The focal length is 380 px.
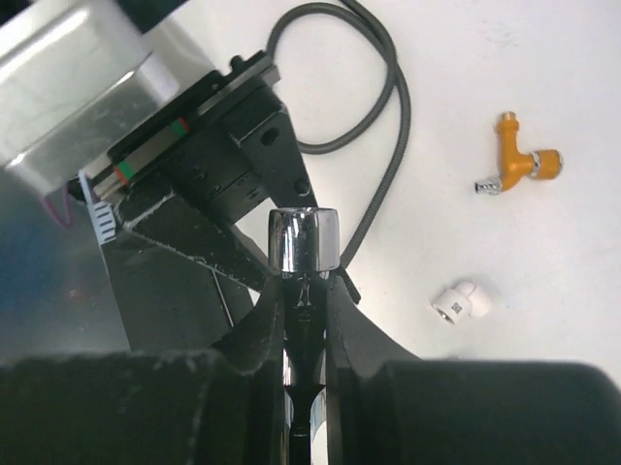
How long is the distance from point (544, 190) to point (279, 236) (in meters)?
0.499

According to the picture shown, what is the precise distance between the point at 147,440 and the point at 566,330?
1.850ft

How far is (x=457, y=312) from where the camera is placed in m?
0.448

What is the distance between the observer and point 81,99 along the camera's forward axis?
0.254ft

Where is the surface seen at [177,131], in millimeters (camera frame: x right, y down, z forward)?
(-47, -37, 132)

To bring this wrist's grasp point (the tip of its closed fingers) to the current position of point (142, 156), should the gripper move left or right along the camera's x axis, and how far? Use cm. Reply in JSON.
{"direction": "left", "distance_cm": 5.7}

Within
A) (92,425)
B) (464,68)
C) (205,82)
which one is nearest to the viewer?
(92,425)

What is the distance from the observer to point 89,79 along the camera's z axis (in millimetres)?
77

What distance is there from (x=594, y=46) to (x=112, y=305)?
75.3cm

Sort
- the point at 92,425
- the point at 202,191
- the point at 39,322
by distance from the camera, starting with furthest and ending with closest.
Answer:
the point at 39,322 > the point at 202,191 > the point at 92,425

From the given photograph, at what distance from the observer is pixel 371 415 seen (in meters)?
0.048

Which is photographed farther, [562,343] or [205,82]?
[562,343]

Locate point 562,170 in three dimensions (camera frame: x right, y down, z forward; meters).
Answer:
(0.338, -0.089, 0.505)

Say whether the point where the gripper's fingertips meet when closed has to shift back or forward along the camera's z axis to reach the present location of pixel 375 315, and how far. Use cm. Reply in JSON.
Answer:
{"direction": "forward", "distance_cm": 33.2}

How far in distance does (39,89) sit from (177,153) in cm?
5.8

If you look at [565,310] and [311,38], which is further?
[311,38]

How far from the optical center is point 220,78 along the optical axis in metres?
0.136

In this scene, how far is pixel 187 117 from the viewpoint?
5.27 inches

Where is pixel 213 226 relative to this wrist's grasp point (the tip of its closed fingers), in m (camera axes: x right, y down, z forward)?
(-0.038, -0.022, 0.002)

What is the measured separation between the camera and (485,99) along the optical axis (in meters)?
0.524

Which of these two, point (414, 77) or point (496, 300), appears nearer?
point (496, 300)

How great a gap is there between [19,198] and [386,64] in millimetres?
544

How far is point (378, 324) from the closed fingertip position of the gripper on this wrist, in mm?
354

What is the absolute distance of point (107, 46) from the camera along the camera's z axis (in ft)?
0.248

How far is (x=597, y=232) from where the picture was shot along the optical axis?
1.610 feet

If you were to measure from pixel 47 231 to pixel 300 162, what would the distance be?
1.641ft

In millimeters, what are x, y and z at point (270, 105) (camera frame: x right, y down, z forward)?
(-14, -46, 131)
